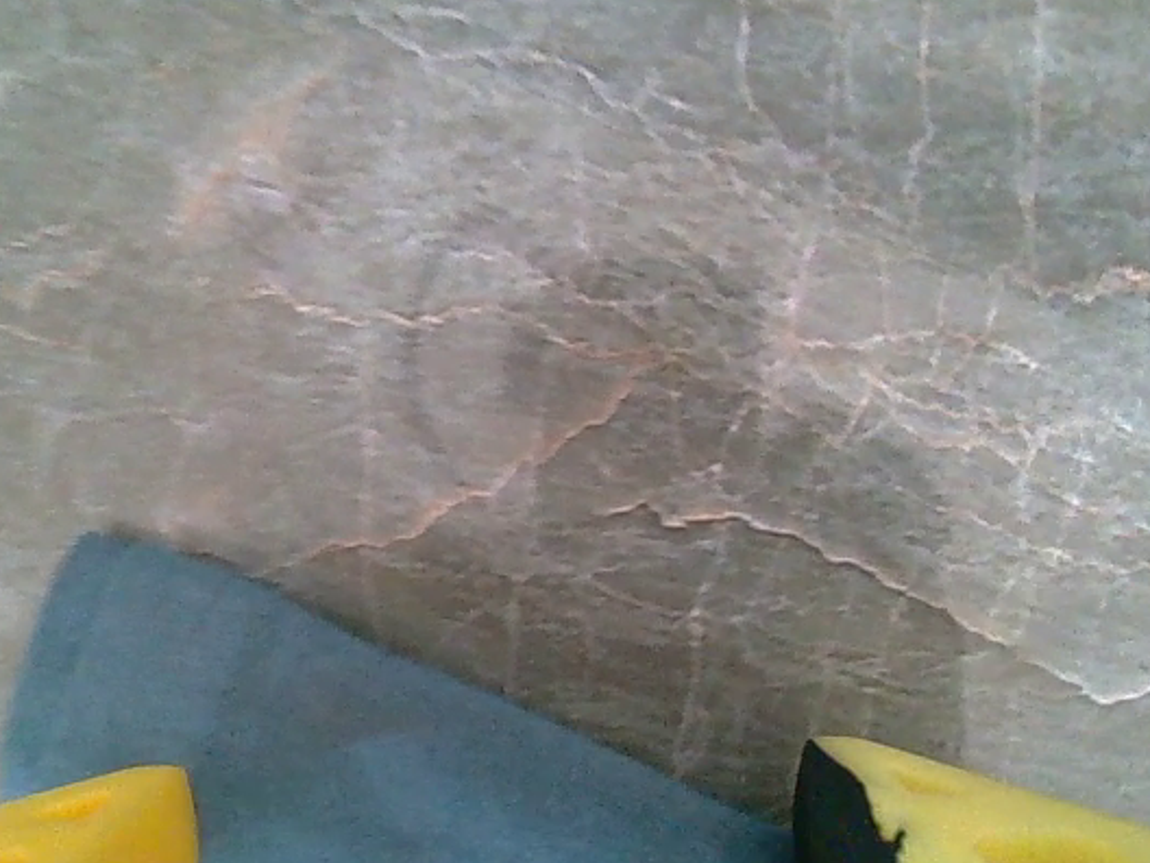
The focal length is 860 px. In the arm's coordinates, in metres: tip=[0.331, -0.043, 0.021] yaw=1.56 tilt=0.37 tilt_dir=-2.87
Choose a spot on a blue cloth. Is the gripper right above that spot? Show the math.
Blue cloth: pixel (410, 833)
Going straight down, the gripper lands at: (496, 762)
Error right in the picture: about -0.010 m
Error up in the picture: about -0.009 m
Picture right, in the arm's axes = (cos(yaw), sin(yaw)) = (cos(1.56), sin(1.56)) = (0.011, 1.000)
Picture up, in the arm's axes = (-sin(yaw), cos(yaw)) = (-1.000, 0.011)
Move = error right * picture right + error up * picture up = -0.010 * (0.011, 1.000) + (-0.009) * (-1.000, 0.011) = (0.009, -0.010) m
New position = tip + move = (0.331, -0.043) + (0.009, -0.010) = (0.340, -0.053) m
Distance to move = sqrt(0.009^2 + (-0.010)^2) = 0.013 m
Lined up (within 0.02 m)? 0.013 < 0.02, so yes
